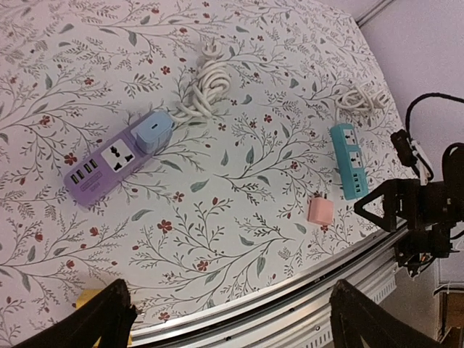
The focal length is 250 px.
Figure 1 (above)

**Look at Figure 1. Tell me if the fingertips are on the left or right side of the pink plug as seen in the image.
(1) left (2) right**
1

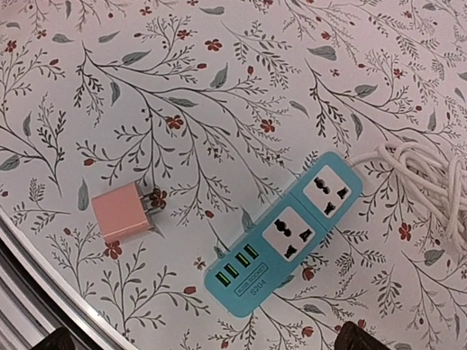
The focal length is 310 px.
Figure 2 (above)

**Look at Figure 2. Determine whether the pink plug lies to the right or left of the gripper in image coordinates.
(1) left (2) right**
1

